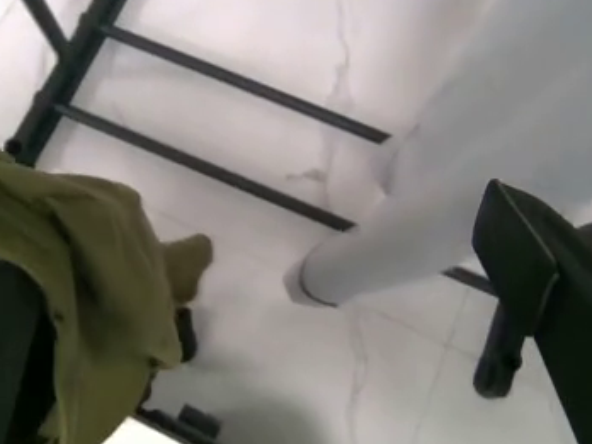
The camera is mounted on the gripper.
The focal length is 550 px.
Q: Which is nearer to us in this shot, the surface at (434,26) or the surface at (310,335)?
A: The surface at (310,335)
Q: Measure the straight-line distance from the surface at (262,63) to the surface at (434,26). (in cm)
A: Approximately 27 cm
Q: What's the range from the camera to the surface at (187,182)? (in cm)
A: Approximately 77 cm
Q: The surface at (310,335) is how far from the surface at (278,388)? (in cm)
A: Approximately 8 cm
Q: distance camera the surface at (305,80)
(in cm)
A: Approximately 82 cm
